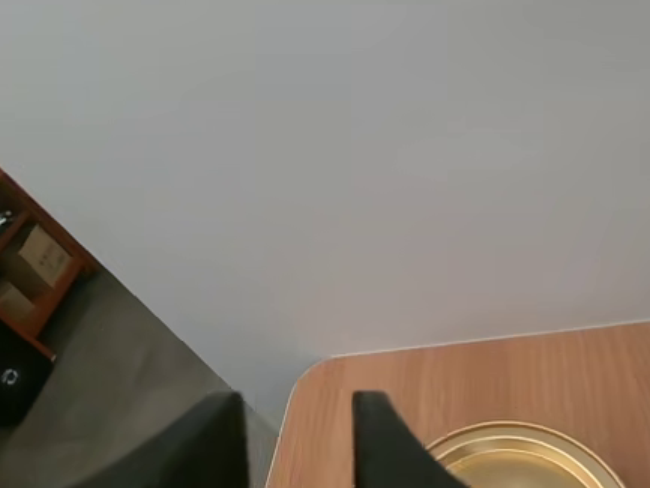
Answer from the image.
Looking at the spot at pixel (x=83, y=316) and the spot at pixel (x=487, y=263), the camera sits closer to the spot at pixel (x=487, y=263).
The z-distance from the camera to the spot at pixel (x=368, y=373) is 22.8 inches.
When the spot at pixel (x=84, y=365) and the spot at pixel (x=102, y=245) are compared by distance to the camera, the closer is the spot at pixel (x=102, y=245).
